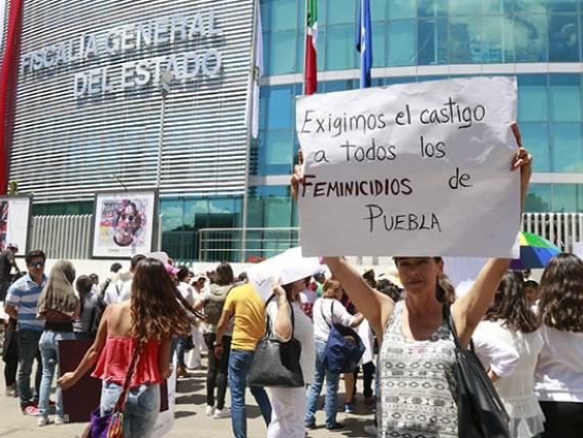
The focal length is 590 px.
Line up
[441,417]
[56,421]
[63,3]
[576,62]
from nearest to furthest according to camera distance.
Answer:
[441,417] < [56,421] < [576,62] < [63,3]

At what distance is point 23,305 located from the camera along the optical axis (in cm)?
773

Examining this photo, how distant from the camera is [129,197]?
2055 cm

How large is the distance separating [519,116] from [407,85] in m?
23.9

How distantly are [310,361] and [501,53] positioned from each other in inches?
877

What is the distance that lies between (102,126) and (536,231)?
21671mm

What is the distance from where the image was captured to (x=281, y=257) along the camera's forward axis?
5.66m

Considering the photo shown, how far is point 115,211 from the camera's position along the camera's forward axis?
2092cm

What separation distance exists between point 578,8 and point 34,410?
81.3 feet

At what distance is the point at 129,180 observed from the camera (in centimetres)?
2975

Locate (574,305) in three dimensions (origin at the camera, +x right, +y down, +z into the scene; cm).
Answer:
(186, 57, 390)

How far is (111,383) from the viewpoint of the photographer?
4061 mm

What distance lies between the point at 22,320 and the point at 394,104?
6.74m

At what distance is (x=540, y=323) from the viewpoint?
3987 millimetres

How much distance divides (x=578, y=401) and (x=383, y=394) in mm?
2106

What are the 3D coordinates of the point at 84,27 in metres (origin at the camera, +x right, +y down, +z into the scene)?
(-11.26, -10.40, 32.48)

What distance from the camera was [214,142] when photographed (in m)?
27.7

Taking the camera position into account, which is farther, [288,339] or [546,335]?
[288,339]

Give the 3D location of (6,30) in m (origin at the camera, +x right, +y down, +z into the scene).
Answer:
(-17.44, -11.54, 36.70)

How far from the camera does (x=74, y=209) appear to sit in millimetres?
31547

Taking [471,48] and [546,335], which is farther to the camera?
[471,48]

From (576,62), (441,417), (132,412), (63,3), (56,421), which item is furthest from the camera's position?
(63,3)

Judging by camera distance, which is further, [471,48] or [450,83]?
[471,48]
